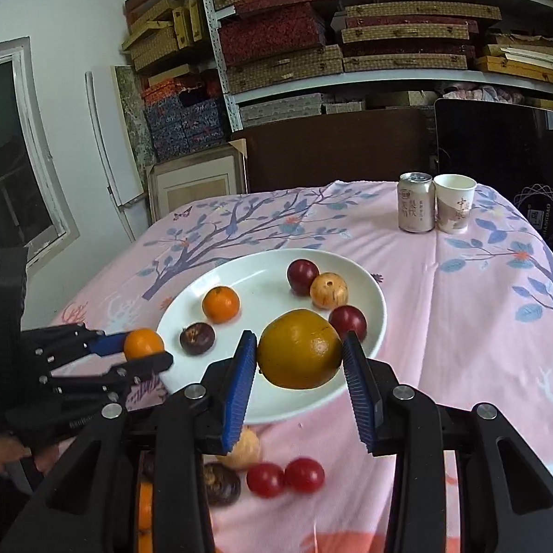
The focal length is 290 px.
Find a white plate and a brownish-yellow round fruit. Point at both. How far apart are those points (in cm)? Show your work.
White plate: at (256, 278), depth ≈ 39.6 cm
Brownish-yellow round fruit: at (299, 348), depth ≈ 11.4 cm
Offset in the image plane ≈ 6.4 cm
Depth offset = 39.6 − 11.4 = 28.2 cm
Distance = √(offset in the image plane² + depth offset²) = √(6.4² + 28.2²) = 28.9 cm
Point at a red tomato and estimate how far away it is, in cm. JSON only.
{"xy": [264, 476], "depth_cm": 16.5}
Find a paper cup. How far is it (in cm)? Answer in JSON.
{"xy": [454, 190], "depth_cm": 37.4}
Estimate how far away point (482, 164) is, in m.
0.919
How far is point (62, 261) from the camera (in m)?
1.028
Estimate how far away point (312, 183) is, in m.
1.272
